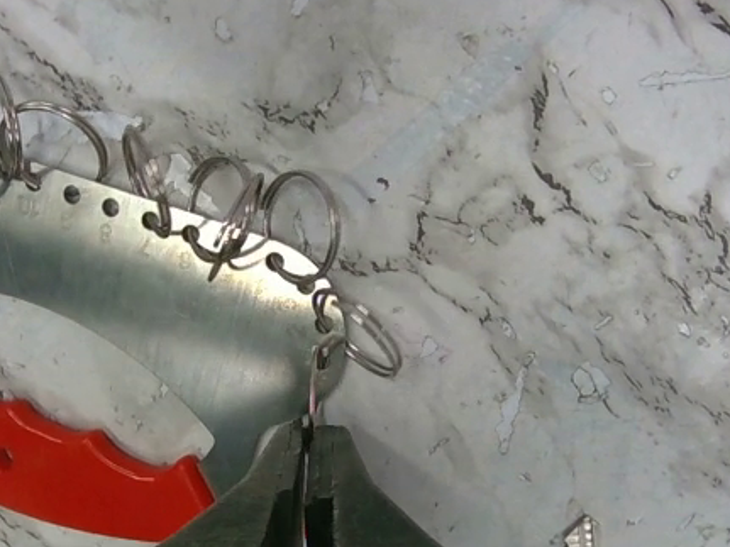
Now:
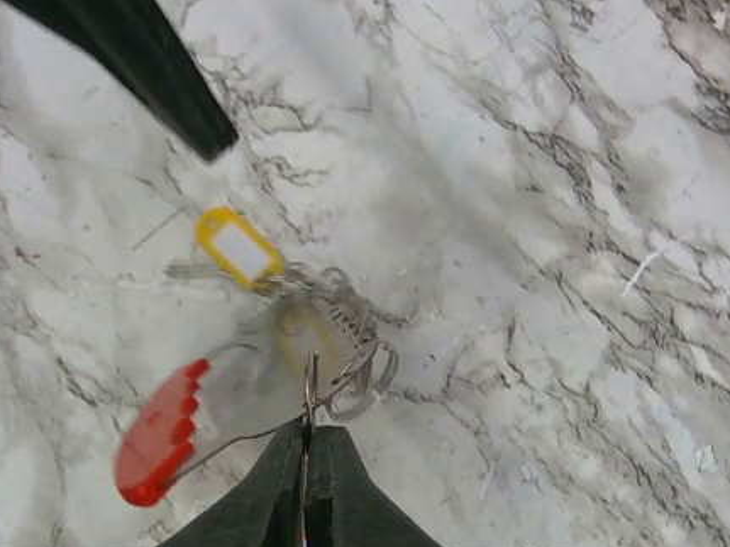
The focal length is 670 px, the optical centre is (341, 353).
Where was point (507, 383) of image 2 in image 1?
[538, 215]
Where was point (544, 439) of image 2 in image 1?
[618, 318]
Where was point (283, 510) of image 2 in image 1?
on the gripper
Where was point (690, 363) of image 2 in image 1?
out of view
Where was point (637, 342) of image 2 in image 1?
out of view
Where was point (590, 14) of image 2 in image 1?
out of view
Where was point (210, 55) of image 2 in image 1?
out of view
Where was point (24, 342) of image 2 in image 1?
out of view
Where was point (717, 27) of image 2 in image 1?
out of view
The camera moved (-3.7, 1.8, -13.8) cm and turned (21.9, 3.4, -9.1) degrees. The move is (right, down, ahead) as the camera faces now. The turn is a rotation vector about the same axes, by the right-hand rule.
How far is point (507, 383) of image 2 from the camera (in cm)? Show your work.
Match in image 1: (538, 215)
Lens distortion: small
Without the rotation = (538, 215) rotated by (-21.9, -3.4, 9.1) degrees = (494, 503)
Parallax in y = 503 - 383 = 120 px
Pixels from centre = 503 - 353 = 150 px
Depth = (focal length × move down - pixels from centre × move ahead) / parallax = (670 × 1.8 - 150 × (-13.8)) / 120 = (1206 - (-2070)) / 120 = 3276 / 120 = 27.3 cm
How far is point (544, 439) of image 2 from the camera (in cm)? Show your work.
Match in image 1: (618, 318)
Lens distortion: small
Without the rotation = (618, 318) rotated by (-21.9, -3.4, 9.1) degrees = (570, 624)
Parallax in y = 624 - 439 = 185 px
Pixels from centre = 624 - 353 = 271 px
Depth = (focal length × move down - pixels from centre × move ahead) / parallax = (670 × 1.8 - 271 × (-13.8)) / 185 = (1206 - (-3739.8)) / 185 = 4945.8 / 185 = 26.7 cm
